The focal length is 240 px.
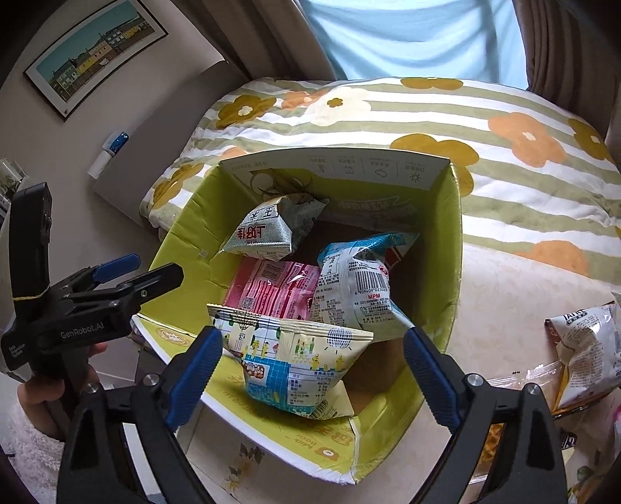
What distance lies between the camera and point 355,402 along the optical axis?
7.86 inches

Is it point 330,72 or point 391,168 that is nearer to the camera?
point 391,168

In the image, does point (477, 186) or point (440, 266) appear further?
point (477, 186)

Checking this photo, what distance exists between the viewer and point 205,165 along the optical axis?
76.5cm

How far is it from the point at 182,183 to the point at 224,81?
73.5 cm

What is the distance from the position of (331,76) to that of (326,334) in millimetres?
1330

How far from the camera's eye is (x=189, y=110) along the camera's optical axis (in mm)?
881

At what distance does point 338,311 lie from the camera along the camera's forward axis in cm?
18.1

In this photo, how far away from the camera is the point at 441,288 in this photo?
13.6cm

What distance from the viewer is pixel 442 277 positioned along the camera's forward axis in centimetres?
14.0

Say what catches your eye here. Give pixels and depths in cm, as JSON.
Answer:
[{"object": "blue-and-yellow packet", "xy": [295, 368], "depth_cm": 13.3}]

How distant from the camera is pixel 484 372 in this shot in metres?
0.166

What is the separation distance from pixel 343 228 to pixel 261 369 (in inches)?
7.88

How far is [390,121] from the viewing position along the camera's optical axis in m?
0.611

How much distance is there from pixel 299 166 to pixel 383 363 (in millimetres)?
218

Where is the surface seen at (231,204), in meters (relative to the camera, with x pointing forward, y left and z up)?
(0.328, 0.117, 0.087)

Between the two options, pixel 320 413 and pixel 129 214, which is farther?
pixel 129 214

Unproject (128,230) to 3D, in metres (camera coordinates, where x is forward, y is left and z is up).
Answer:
(0.808, 0.795, 0.146)
